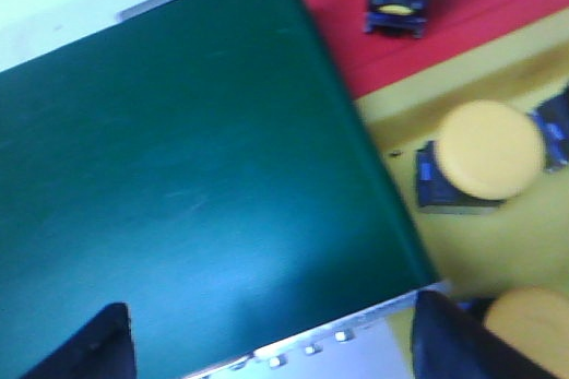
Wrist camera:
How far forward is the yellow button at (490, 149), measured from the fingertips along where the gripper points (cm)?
about 9.7 cm

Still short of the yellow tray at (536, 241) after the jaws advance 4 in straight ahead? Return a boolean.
true

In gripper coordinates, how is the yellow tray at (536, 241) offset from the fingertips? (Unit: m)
right: 0.130 m, then down: 0.047 m, then forward: 0.146 m

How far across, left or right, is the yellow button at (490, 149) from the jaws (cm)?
right: 8.0 cm

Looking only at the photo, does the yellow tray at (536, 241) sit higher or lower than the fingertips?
higher

